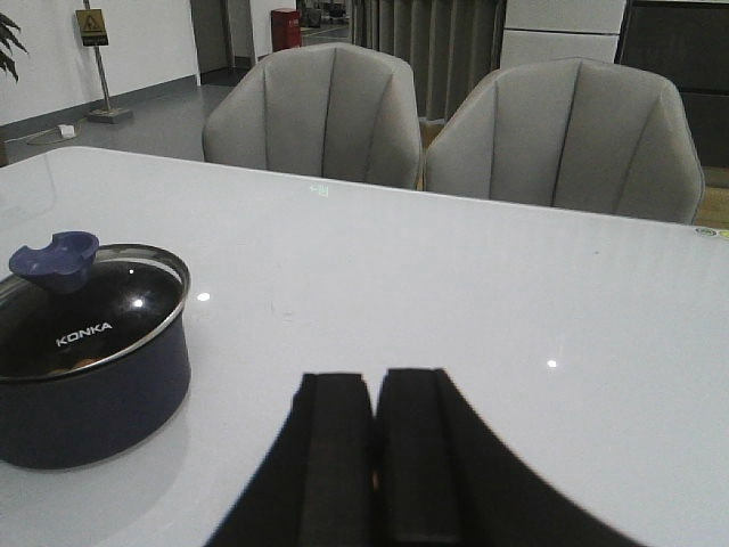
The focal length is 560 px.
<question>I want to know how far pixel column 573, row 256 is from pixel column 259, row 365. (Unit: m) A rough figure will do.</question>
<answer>0.42</answer>
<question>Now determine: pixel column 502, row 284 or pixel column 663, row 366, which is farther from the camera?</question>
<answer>pixel column 502, row 284</answer>
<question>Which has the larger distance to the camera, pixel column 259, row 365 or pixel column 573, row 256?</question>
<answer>pixel column 573, row 256</answer>
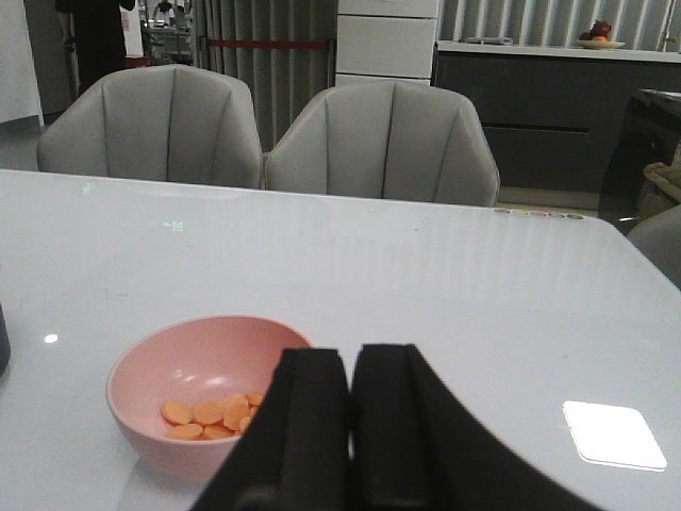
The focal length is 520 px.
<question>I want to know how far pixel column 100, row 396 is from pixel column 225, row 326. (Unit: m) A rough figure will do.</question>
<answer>0.11</answer>
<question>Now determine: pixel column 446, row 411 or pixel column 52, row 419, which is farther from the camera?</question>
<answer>pixel column 52, row 419</answer>
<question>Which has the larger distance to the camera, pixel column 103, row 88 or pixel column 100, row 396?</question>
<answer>pixel column 103, row 88</answer>
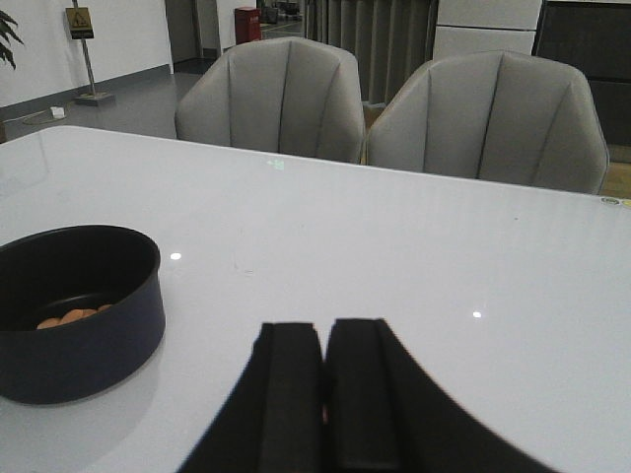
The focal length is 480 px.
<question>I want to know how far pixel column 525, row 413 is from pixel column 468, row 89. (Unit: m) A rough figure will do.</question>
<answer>0.82</answer>
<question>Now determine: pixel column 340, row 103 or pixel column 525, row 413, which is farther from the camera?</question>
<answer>pixel column 340, row 103</answer>
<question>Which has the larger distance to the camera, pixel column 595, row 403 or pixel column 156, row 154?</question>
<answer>pixel column 156, row 154</answer>
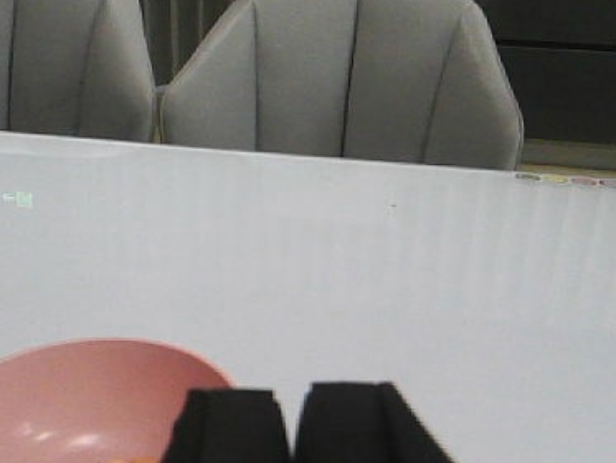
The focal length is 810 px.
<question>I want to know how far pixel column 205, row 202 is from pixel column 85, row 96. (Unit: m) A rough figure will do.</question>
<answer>0.47</answer>
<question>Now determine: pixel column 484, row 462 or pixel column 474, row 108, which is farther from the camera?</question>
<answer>pixel column 474, row 108</answer>
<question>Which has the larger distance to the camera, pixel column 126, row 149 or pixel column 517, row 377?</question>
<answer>pixel column 126, row 149</answer>
